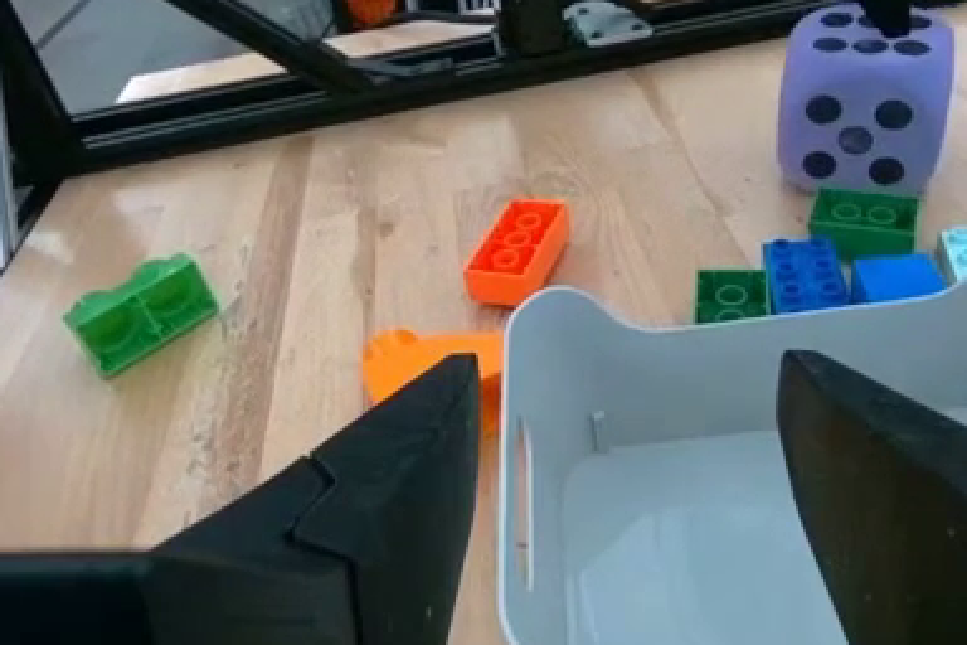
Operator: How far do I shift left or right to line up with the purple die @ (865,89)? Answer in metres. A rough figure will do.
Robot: Right 0.14 m
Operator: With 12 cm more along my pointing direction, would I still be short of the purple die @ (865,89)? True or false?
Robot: True
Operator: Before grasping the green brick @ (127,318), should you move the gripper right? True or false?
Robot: False
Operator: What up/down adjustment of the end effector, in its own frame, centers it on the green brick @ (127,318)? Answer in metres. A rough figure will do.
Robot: Down 0.12 m
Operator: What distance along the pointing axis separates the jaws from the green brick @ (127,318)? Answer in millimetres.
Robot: About 260 mm
